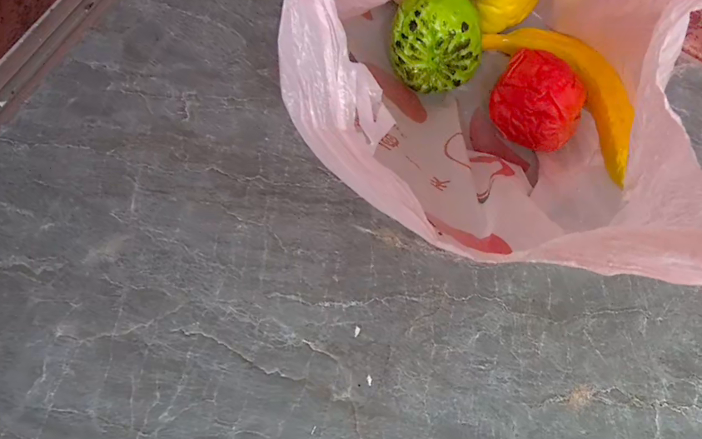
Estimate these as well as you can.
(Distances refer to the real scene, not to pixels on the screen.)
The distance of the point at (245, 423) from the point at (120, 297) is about 96 millimetres.
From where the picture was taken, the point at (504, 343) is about 366 millimetres away.
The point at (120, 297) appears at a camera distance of 351 millimetres.
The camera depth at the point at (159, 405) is 331 millimetres.
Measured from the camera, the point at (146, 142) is 392 millimetres away.
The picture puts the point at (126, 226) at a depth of 368 millimetres.
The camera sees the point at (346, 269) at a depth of 374 millimetres.
